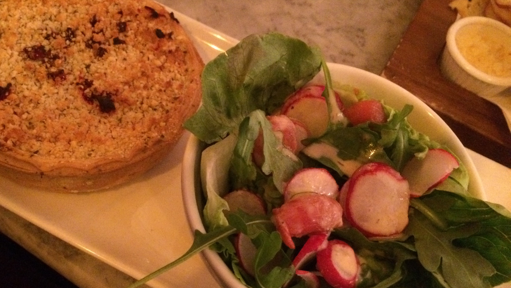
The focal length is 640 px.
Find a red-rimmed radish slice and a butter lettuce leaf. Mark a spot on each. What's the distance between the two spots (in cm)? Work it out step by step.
Red-rimmed radish slice: pixel (376, 200), depth: about 28.5 cm
Butter lettuce leaf: pixel (251, 81), depth: about 31.0 cm
Offset in the image plane: about 7.9 cm
Depth offset = 31.0 - 28.5 = 2.5 cm
Straight-line distance = sqrt(offset in the image plane^2 + depth offset^2) = sqrt(7.9^2 + 2.5^2) = 8.3 cm
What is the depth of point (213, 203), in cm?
28.9
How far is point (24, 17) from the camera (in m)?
0.408
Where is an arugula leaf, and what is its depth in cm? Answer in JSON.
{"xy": [203, 245], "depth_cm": 27.6}
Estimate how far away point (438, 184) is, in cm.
30.2
